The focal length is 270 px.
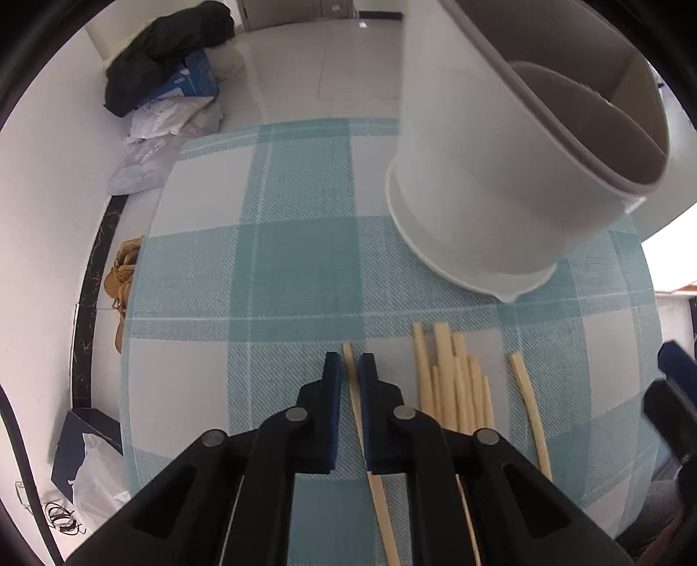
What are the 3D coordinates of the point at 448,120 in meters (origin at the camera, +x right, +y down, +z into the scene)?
(0.030, -0.052, 0.063)

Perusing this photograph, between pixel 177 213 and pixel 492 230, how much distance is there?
7.50 inches

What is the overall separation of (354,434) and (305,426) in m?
0.05

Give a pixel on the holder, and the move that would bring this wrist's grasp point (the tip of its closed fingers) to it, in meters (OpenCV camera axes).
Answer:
(492, 183), offset (0.045, -0.070, -0.062)

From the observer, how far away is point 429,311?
0.14 metres

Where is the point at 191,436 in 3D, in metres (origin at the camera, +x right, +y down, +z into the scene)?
(-0.086, 0.077, 0.115)

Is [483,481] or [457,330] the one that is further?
[457,330]

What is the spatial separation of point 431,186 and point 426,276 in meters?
0.06

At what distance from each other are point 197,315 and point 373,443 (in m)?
0.12

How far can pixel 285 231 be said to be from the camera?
15.0 centimetres

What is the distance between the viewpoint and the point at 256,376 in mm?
126

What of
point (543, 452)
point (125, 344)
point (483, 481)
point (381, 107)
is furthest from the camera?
point (381, 107)

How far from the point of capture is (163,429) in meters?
0.12

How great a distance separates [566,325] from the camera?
0.13 m

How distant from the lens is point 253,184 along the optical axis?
6.34 inches

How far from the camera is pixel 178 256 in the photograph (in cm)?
14.6

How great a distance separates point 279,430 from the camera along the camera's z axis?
0.231 ft

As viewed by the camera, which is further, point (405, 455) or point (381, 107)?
point (381, 107)
